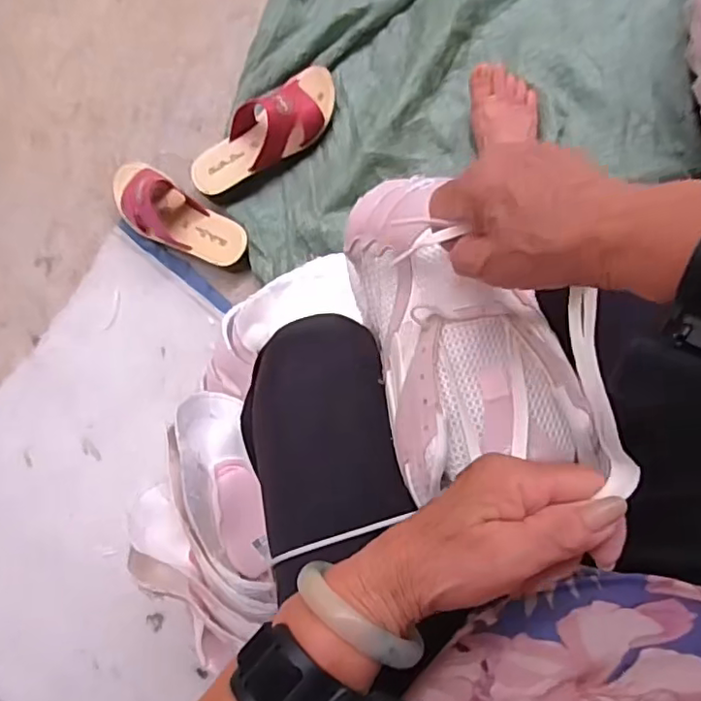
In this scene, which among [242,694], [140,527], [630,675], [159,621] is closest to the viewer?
[242,694]

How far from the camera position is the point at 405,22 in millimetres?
879

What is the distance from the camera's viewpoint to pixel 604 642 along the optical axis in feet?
0.93

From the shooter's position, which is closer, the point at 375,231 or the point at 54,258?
the point at 375,231

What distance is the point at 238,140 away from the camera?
858 mm

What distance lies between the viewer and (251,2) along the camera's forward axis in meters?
0.92

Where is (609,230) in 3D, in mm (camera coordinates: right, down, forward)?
(110, -47, 266)

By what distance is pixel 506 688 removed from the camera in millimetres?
278

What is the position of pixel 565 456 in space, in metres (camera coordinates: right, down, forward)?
(0.123, 0.064, 0.339)

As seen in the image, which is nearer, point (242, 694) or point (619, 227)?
point (242, 694)

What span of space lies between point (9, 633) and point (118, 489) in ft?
0.90

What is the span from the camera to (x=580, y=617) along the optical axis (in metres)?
0.31

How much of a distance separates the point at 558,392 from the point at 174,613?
64.8 centimetres

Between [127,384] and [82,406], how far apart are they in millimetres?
74

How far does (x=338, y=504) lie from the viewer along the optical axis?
1.173ft

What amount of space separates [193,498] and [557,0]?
782 millimetres

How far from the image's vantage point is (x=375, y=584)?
24.5cm

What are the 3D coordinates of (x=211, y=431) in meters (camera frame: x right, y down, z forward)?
(-0.148, 0.093, 0.622)

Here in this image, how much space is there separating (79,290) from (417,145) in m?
0.52

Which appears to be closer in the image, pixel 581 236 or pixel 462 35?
pixel 581 236

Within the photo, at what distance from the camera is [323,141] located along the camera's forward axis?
87.4 centimetres

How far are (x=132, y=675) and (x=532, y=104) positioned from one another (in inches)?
36.04

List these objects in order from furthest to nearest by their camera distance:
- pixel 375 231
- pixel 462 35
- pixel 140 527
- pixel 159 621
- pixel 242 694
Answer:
pixel 462 35, pixel 159 621, pixel 140 527, pixel 375 231, pixel 242 694
